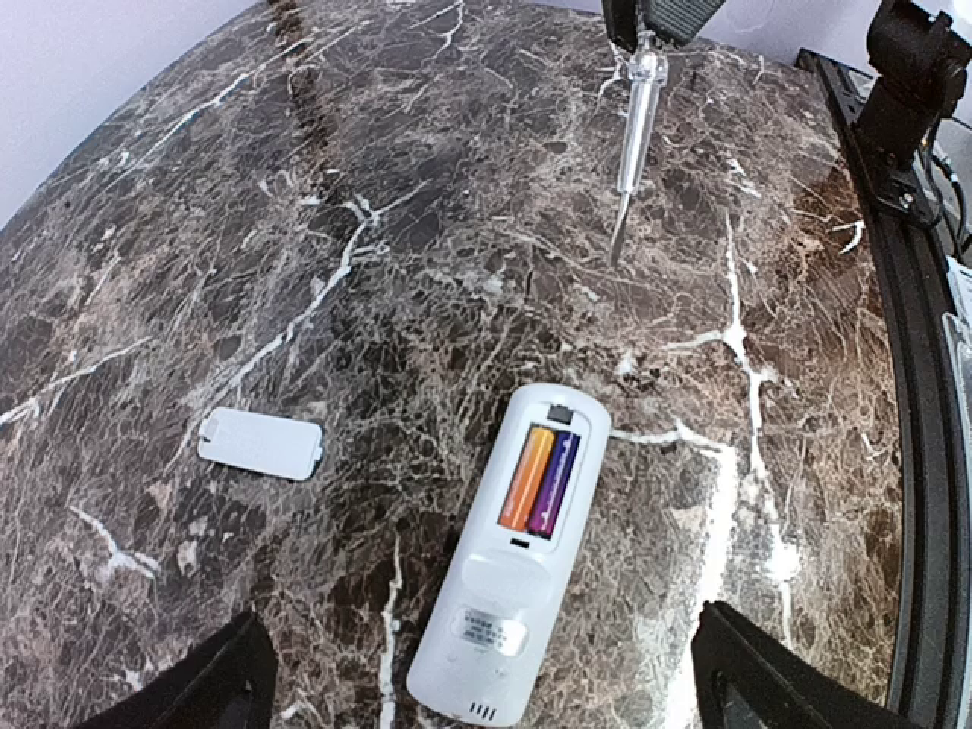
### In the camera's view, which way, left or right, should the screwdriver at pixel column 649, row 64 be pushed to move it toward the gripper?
left

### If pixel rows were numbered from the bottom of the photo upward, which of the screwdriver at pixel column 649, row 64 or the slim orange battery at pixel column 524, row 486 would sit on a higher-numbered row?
the screwdriver

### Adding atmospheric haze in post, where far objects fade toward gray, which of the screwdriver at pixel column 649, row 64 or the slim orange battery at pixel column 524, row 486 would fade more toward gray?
the slim orange battery

